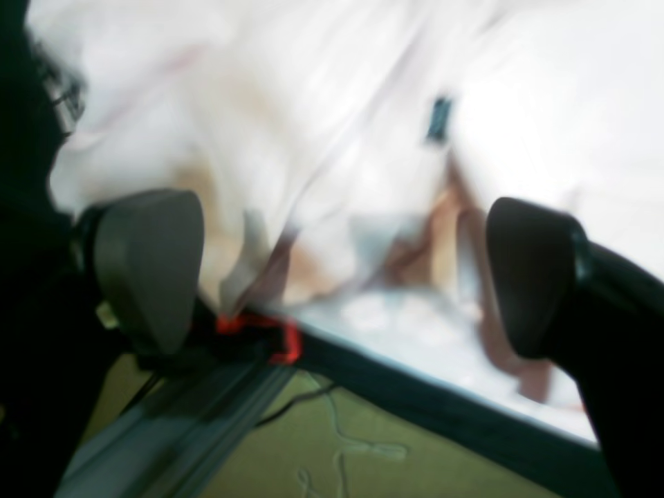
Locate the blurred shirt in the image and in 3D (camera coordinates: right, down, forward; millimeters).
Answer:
[589,124], at (100, -48, 143)

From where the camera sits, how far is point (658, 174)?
0.139 m

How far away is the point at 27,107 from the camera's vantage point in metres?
0.251

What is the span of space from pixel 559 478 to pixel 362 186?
0.606ft

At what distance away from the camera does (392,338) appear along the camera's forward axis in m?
0.199

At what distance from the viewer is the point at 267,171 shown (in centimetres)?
18.2

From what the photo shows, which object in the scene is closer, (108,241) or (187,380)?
(108,241)

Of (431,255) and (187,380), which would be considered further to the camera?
(187,380)

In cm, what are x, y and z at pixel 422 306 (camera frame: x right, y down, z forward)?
(4.5, 2.8, 18.7)

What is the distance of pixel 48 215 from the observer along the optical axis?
0.277 metres

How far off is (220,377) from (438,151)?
230 mm

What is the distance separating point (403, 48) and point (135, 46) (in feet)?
0.436

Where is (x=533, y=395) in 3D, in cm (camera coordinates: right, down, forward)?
(9.4, 6.9, 17.5)

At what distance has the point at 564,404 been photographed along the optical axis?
0.566ft

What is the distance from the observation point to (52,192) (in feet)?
0.786

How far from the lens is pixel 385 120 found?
6.42 inches

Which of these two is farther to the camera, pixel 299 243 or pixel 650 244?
pixel 299 243

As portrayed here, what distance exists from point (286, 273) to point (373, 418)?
0.949m
